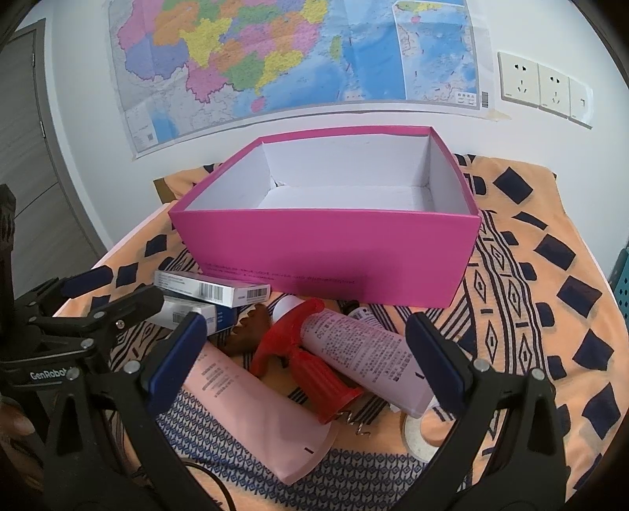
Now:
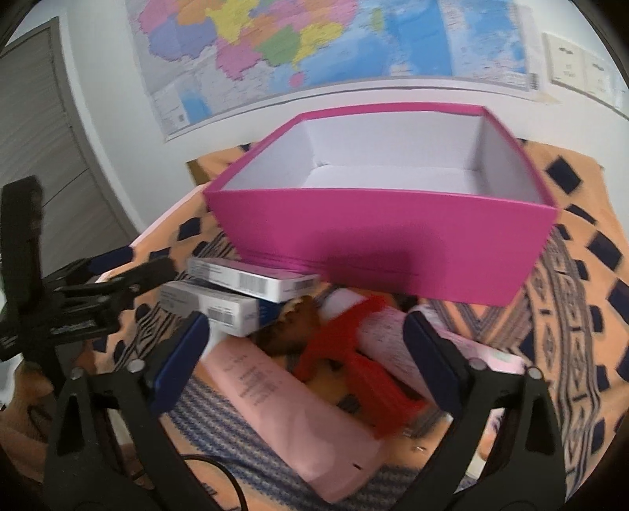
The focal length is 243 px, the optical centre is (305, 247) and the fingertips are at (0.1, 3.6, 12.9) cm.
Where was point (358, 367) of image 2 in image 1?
[301, 361]
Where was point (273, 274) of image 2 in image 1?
[229, 283]
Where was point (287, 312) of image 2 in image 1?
[243, 318]
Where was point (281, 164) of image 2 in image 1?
[240, 186]
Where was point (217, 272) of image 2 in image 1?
[180, 283]
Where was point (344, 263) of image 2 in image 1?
[292, 274]
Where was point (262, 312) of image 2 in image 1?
[219, 317]
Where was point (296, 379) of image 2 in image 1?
[252, 374]
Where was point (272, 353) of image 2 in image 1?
[230, 353]
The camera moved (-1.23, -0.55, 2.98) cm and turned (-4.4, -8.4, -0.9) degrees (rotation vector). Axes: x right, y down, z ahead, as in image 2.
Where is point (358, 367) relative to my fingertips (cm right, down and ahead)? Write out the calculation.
Same point in image 1: (301, 361)
Lens distortion: too large to triangulate
Depth: about 13.1 cm
Right of the camera: about 3.2 cm
Down from the camera: about 7.2 cm
From the fingertips = (right, down, depth) - fingertips = (3.2, 7.2, 13.1) - (0.1, 3.6, 12.9) = (3.1, 3.6, 0.2) cm
Between the fingers? no
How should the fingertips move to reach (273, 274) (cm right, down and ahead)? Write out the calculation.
Same point in image 1: (229, 283)
Lens distortion: too large to triangulate
Depth: about 19.3 cm
Right of the camera = (x - centre x) * depth / focal length = (273 - 305) * 19.3 / 243 = -2.5 cm
Down from the camera = (y - centre y) * depth / focal length = (274 - 247) * 19.3 / 243 = 2.1 cm
From the fingertips = (right, down, depth) - fingertips = (-2.5, 2.1, 19.3) - (0.1, 3.6, 12.9) = (-2.6, -1.5, 6.4) cm
Between the fingers? no
